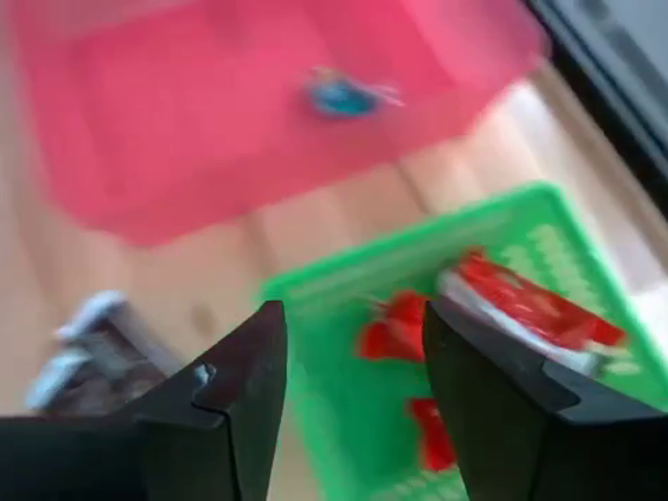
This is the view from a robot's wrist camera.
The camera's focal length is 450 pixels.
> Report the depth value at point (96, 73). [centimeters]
around 28.5 centimeters
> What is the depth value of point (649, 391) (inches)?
around 7.7 inches
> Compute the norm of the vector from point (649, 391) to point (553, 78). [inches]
around 8.4 inches
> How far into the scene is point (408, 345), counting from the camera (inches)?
around 8.6 inches
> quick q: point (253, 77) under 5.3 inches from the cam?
no
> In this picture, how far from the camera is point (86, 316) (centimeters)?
around 22.8 centimeters
